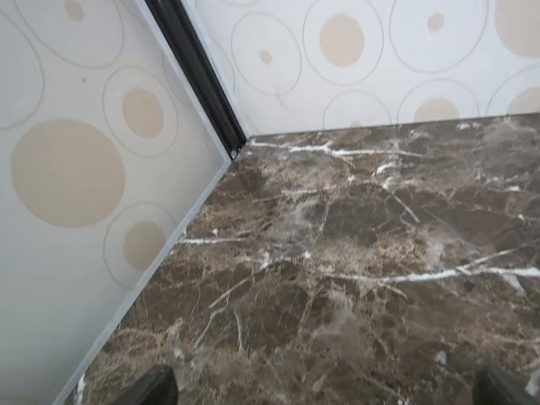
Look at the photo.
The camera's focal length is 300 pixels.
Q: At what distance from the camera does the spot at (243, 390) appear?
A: Around 22.4 centimeters
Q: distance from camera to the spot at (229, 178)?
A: Around 43.2 centimeters
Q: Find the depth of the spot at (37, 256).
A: Around 33.3 centimeters
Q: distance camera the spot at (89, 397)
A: Around 27.6 centimeters
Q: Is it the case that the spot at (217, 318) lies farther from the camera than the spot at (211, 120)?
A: No
